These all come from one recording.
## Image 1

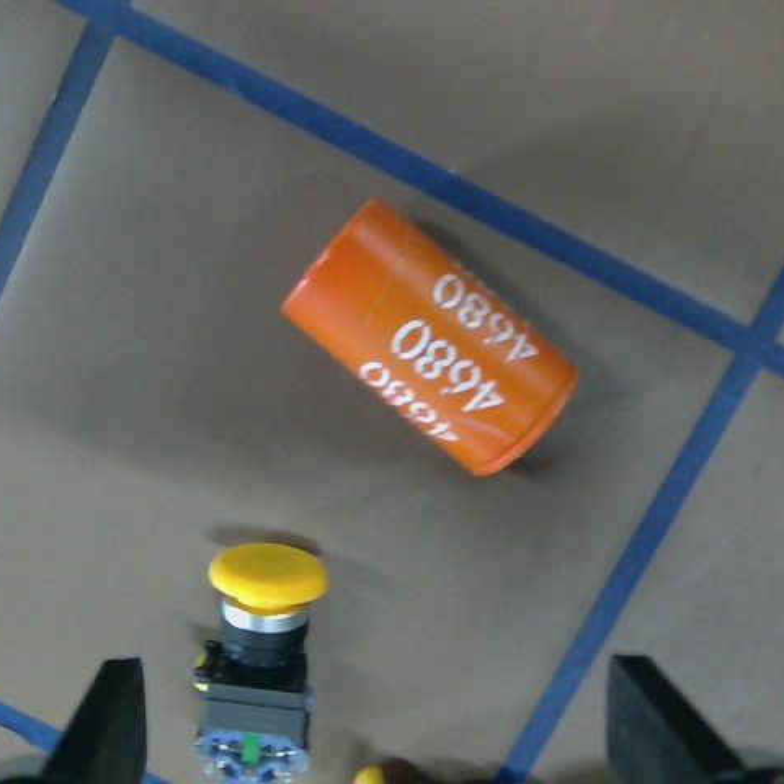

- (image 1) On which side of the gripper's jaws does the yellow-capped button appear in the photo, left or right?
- Left.
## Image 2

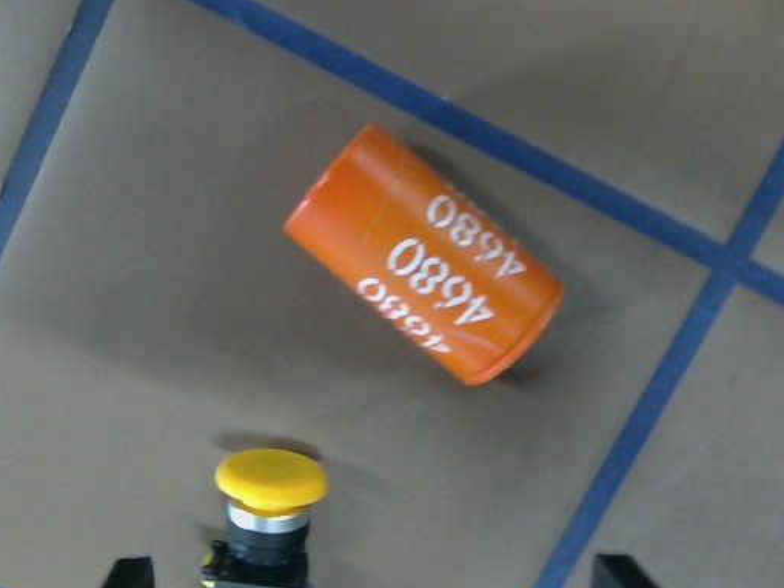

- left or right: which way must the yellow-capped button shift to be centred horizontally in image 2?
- Right.
